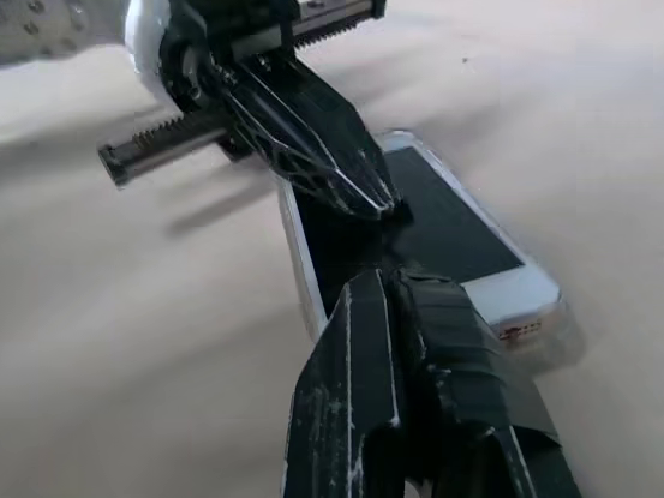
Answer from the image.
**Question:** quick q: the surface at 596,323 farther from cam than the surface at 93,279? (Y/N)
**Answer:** N

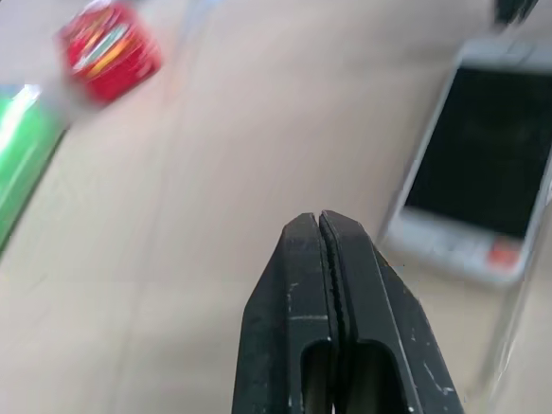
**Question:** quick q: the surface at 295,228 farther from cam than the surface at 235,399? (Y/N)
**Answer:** Y

